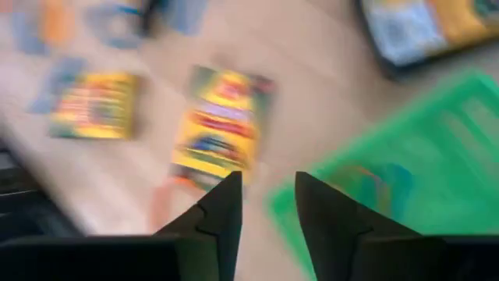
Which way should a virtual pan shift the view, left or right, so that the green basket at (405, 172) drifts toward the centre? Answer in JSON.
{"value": "right"}
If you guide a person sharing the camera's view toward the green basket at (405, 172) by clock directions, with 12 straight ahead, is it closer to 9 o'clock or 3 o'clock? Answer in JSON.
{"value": "3 o'clock"}
